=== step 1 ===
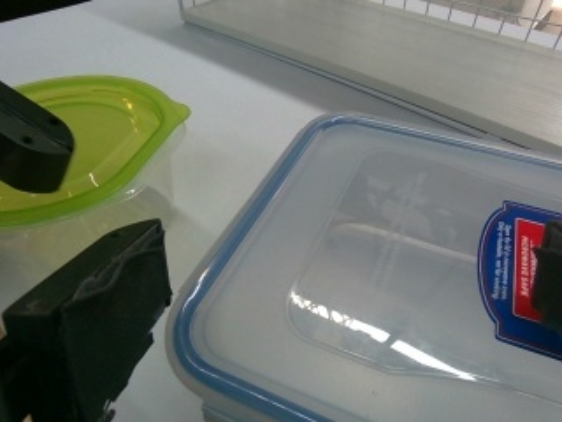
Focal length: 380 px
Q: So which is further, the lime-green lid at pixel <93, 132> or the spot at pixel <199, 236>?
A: spot at pixel <199, 236>
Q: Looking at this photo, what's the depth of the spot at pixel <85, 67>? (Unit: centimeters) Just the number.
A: 35.3
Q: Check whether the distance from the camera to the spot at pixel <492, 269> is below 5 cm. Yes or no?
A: No
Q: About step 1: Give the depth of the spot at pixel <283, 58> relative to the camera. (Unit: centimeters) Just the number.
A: 34.4
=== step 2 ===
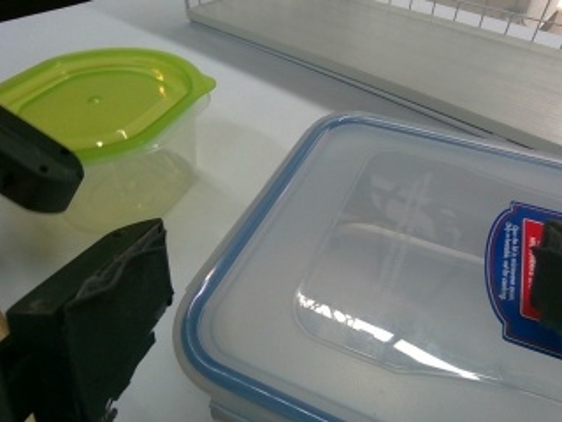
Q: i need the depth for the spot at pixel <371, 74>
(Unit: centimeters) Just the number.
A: 29.4
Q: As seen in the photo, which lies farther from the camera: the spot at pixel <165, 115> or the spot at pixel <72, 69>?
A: spot at pixel <72, 69>
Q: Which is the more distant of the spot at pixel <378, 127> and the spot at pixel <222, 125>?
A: spot at pixel <222, 125>
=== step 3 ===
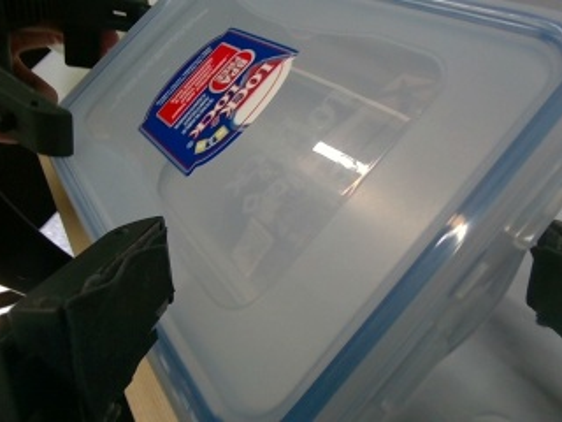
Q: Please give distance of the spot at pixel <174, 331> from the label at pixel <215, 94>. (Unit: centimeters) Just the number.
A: 7.8
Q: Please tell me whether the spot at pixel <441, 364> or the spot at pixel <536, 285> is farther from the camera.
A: spot at pixel <441, 364>
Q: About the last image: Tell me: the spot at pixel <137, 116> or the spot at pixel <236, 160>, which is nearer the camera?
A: spot at pixel <236, 160>
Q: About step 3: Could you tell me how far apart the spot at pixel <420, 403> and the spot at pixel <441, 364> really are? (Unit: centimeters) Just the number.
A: 1.4
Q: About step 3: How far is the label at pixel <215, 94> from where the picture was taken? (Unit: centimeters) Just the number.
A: 13.2
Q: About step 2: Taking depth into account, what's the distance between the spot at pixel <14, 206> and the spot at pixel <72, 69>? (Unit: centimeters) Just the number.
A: 8.8
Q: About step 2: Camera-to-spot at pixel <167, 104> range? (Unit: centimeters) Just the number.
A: 18.5
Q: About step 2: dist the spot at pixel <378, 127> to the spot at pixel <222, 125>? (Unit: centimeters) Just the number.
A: 15.4
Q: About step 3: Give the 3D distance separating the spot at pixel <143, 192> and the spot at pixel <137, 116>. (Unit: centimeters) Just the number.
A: 4.2
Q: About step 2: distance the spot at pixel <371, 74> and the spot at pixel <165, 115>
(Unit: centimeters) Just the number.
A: 18.0
